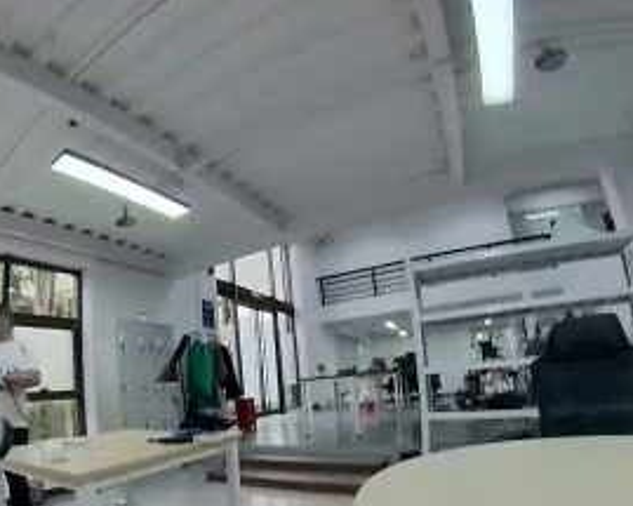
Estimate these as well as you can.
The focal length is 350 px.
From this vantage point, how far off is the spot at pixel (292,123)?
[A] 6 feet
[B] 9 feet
B

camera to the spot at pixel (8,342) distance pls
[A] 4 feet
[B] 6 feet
B

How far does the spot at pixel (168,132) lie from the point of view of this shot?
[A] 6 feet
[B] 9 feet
B

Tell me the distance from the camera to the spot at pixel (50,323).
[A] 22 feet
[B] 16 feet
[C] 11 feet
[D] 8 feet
C

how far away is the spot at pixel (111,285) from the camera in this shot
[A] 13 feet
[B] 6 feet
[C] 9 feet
A

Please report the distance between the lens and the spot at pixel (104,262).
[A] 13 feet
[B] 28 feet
A

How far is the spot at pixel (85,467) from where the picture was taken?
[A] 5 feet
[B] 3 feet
B

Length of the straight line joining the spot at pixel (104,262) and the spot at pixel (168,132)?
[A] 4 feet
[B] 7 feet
B

